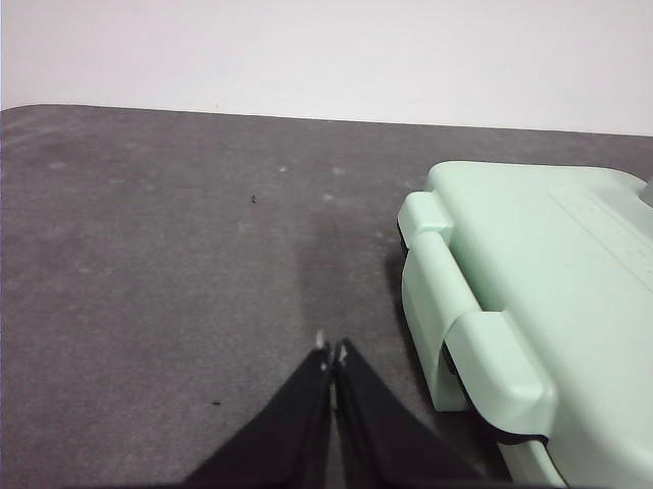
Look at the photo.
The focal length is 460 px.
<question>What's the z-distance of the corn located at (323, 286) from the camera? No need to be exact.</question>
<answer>I can't find the corn in this picture.</answer>
<question>Can you tell if the spot at (341, 292) is closer to the camera than the spot at (140, 118)? Return a boolean.</question>
<answer>True</answer>
<question>Find the distance between the spot at (118, 178) and the camera. No need to be exact.</question>
<answer>46 cm</answer>
<question>Where in the image do you see the table, and how far from the camera (in centimetres)?</question>
<answer>(154, 307), 31 cm</answer>
